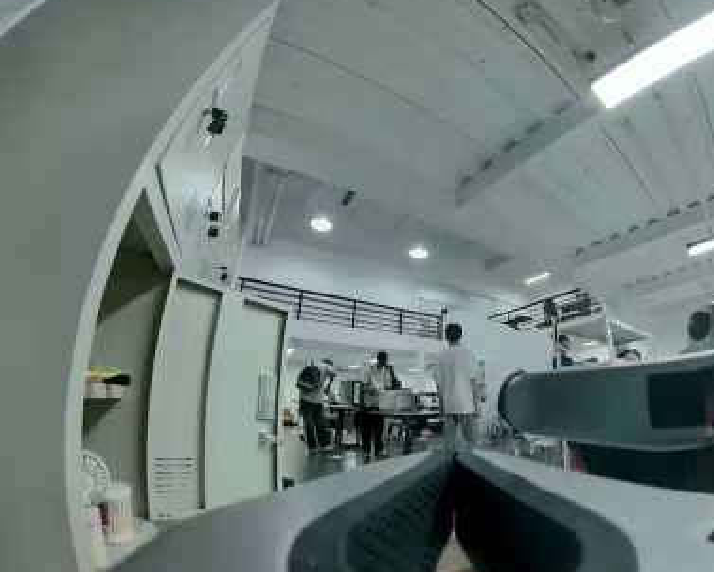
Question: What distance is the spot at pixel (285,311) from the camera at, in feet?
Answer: 2.2

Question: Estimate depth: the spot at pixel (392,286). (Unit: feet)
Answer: 14.8

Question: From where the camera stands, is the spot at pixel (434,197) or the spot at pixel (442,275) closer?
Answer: spot at pixel (434,197)

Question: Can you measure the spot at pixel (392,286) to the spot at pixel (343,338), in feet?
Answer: 3.7

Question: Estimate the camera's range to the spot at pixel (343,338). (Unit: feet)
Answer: 15.2

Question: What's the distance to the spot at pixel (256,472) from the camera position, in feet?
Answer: 1.7

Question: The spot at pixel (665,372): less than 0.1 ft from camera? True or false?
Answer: False.

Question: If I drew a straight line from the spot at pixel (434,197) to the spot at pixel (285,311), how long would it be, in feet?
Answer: 6.6

